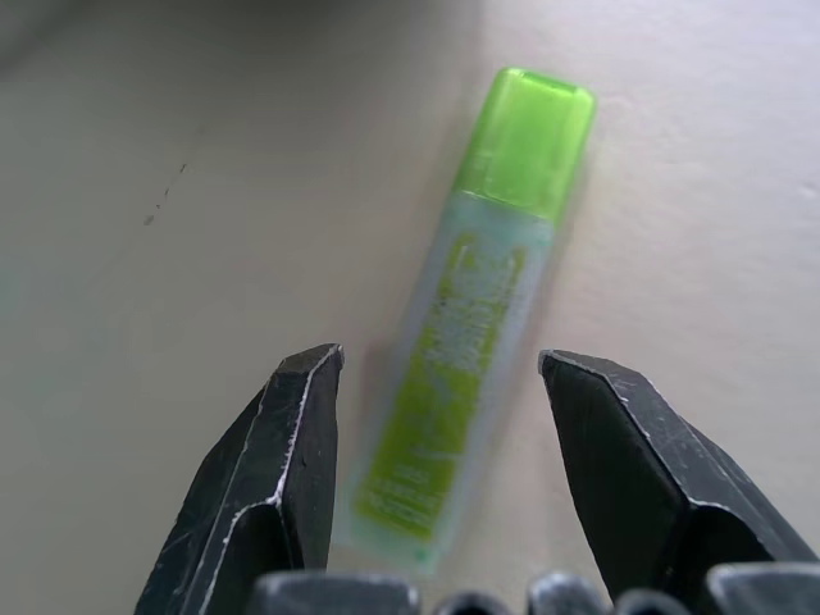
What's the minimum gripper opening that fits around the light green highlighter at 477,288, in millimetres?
Looks like 25 mm.
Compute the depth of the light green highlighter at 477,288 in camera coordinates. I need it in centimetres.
The camera is 11 cm from the light green highlighter at 477,288.
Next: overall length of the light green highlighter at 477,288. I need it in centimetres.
Roughly 11 cm.
